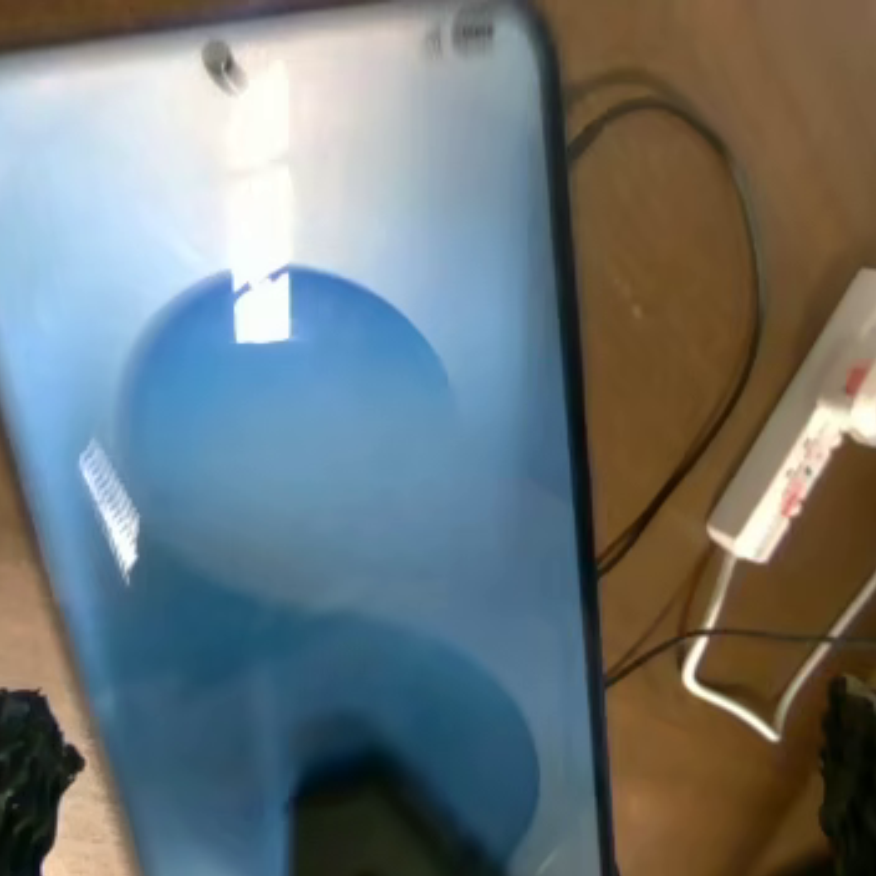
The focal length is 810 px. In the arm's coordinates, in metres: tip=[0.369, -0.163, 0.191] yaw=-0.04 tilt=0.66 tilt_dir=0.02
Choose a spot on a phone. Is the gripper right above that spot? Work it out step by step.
Phone: pixel (257, 202)
Where the gripper would land: (359, 654)
Offset right in the image ≈ -0.004 m
Offset up in the image ≈ 0.058 m
Image right, in the arm's axes = (cos(yaw), sin(yaw)) = (cos(-0.04), sin(-0.04)) = (0.999, -0.040)
Image up, in the arm's axes = (-sin(yaw), cos(yaw)) = (0.040, 0.999)
Move = offset right · image right + offset up · image up = -0.004 · (0.999, -0.040) + 0.058 · (0.040, 0.999) = (-0.002, 0.058) m
Goal = tip + move = (0.369, -0.163) + (-0.002, 0.058) = (0.367, -0.105) m
Length of the move = √((-0.002)² + 0.058²) = 0.058 m
Lined up (within 0.02 m)? 0.058 ≥ 0.02, so no
